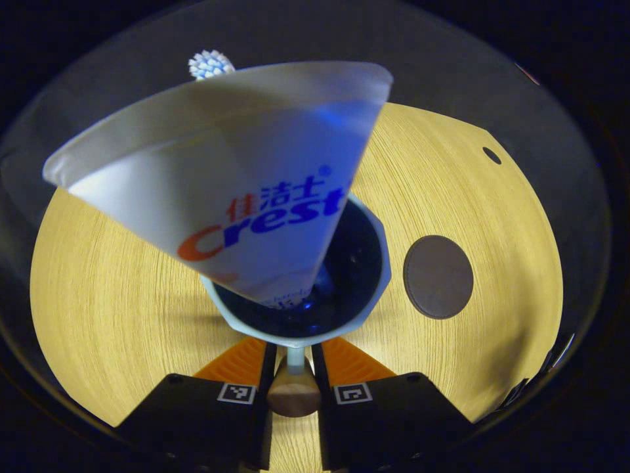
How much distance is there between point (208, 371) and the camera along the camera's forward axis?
0.074 meters

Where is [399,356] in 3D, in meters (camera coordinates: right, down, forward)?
(0.096, 0.142, 0.176)

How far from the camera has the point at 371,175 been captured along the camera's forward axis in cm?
27.7

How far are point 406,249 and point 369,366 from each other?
17.2 centimetres

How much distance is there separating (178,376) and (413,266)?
239 mm

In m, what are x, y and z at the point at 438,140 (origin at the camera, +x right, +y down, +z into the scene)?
(0.268, -0.225, 0.342)

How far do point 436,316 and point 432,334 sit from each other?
24 mm

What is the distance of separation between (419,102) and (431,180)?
236 millimetres

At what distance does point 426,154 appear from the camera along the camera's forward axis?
32.0 centimetres

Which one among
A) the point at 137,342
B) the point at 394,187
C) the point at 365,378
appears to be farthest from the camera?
the point at 394,187

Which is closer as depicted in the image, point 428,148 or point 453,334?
point 453,334

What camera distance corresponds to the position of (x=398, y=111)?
0.350 meters

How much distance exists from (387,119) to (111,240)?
0.546 metres

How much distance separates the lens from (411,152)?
0.316 m

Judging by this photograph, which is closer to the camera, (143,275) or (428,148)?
(143,275)

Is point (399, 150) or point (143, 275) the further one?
point (399, 150)

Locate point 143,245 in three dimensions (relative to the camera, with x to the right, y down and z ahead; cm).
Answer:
(-22.3, 1.2, 20.7)

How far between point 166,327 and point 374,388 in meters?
0.218

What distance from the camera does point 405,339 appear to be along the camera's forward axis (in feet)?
0.607

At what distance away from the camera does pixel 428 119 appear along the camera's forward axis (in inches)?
13.92

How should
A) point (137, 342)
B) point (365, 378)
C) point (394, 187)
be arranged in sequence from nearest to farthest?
1. point (365, 378)
2. point (137, 342)
3. point (394, 187)

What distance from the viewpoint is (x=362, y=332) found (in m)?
0.186

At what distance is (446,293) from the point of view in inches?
8.16
